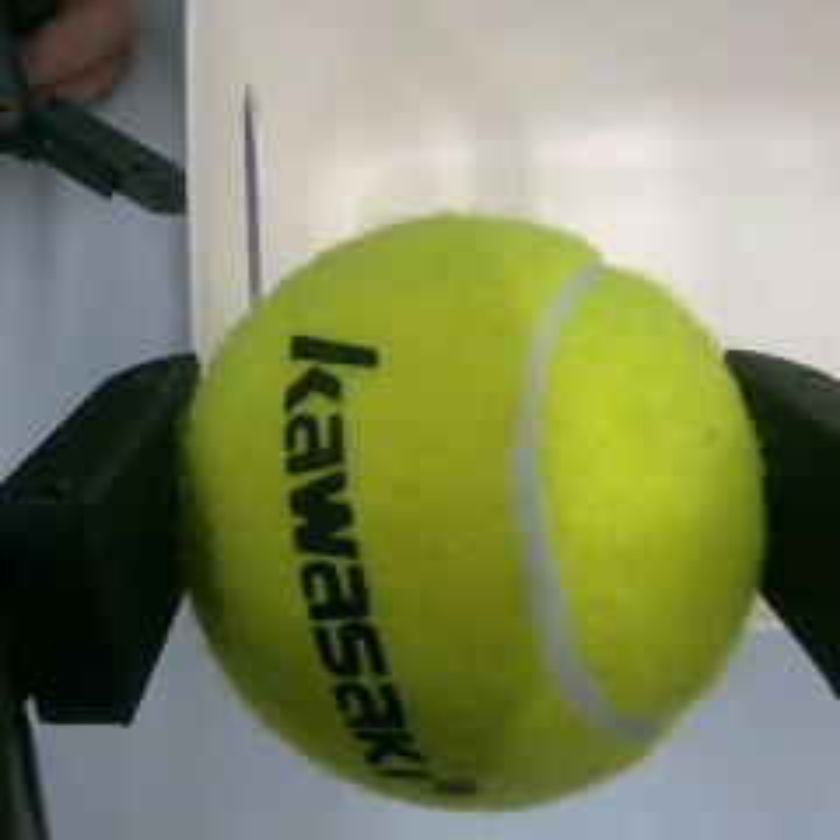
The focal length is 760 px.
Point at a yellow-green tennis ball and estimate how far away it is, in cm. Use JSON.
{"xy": [474, 467], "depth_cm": 7.0}
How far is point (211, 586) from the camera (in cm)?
8.3
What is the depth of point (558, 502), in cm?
6.9
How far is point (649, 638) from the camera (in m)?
0.073
